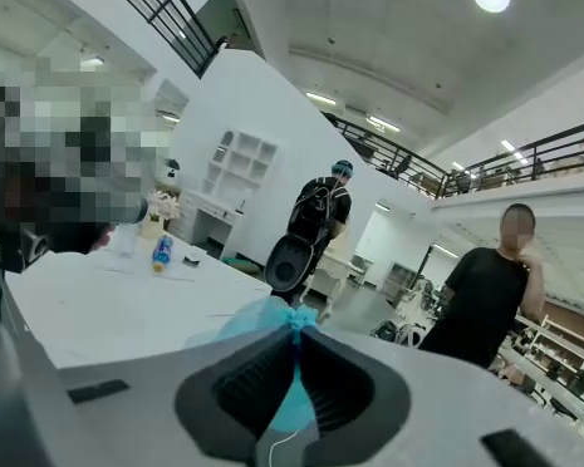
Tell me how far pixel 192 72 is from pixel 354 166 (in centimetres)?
361.1

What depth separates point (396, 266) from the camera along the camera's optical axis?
5252 millimetres

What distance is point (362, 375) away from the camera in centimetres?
7.4

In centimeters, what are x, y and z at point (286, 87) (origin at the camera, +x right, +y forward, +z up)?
(-10.2, 279.8, 251.9)

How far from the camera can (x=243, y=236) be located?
3051 mm

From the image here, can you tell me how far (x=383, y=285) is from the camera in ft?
17.39

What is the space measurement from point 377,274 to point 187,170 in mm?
5531

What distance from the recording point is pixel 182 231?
103.09 inches

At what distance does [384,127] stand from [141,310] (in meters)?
8.31

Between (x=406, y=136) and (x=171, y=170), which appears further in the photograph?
(x=406, y=136)

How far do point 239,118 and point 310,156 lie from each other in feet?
4.70

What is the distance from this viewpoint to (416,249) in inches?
203.97

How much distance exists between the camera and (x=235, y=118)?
2942mm

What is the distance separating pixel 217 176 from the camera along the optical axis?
2.91 metres

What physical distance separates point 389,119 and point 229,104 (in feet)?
20.06

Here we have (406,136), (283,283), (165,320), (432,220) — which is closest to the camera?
(165,320)

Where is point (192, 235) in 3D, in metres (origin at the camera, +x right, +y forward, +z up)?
(-1.508, 2.715, -0.029)

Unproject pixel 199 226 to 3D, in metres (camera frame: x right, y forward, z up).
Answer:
(-1.426, 2.762, 0.106)

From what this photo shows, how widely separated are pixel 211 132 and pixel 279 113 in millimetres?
1242

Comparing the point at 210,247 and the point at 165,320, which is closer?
the point at 165,320

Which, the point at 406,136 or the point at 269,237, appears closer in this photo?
the point at 269,237

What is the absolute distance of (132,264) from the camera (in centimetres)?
50.6

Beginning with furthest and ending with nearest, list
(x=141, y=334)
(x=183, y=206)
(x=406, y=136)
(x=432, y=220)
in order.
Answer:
1. (x=406, y=136)
2. (x=432, y=220)
3. (x=183, y=206)
4. (x=141, y=334)
